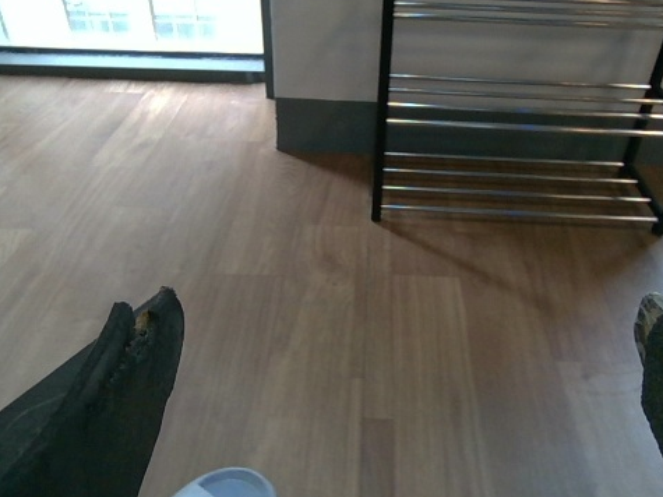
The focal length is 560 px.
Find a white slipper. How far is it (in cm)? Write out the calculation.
Pixel: (225, 493)
Edges: (176, 492), (275, 492)
Size in pixels = 275 - 176 = 99 px
Real size: about 9.6 cm
Distance from the camera = focal length * real size / size in pixels = 560 * 9.6 / 99 = 54.3 cm
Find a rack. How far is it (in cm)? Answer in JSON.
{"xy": [628, 116], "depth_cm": 106.8}
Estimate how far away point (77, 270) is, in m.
0.834
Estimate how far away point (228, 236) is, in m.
0.904
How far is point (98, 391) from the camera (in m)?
0.072
